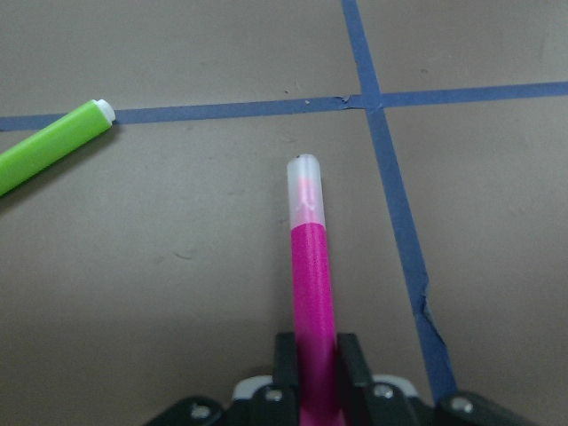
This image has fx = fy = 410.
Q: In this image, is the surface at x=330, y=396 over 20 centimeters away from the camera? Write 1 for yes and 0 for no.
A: 0
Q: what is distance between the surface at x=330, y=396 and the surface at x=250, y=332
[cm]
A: 4.2 centimeters
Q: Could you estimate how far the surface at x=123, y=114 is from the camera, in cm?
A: 22.0 centimeters
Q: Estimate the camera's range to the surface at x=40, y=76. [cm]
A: 23.6 centimeters
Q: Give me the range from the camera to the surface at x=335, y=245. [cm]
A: 18.3 centimeters
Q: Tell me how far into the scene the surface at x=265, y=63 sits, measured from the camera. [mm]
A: 238 millimeters
